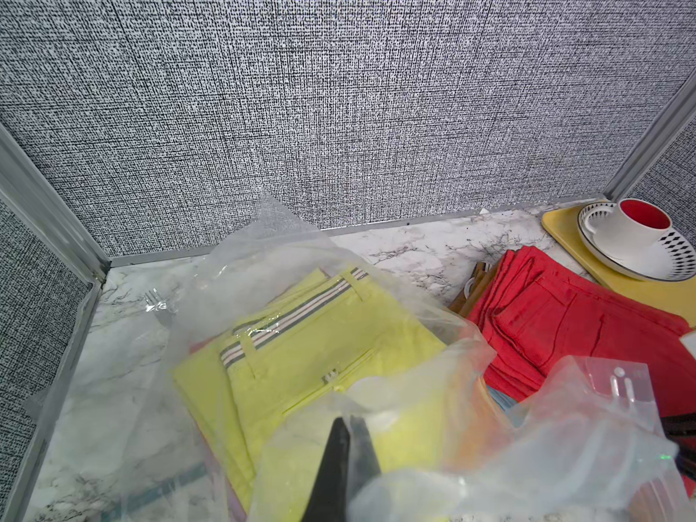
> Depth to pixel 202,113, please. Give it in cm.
43.5 centimeters.
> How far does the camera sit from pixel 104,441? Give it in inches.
13.6 inches.
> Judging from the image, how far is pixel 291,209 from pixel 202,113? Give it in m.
0.214 meters.
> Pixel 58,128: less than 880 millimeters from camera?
Yes.
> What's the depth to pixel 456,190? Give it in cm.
65.1 centimeters.
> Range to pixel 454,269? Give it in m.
0.553 meters.
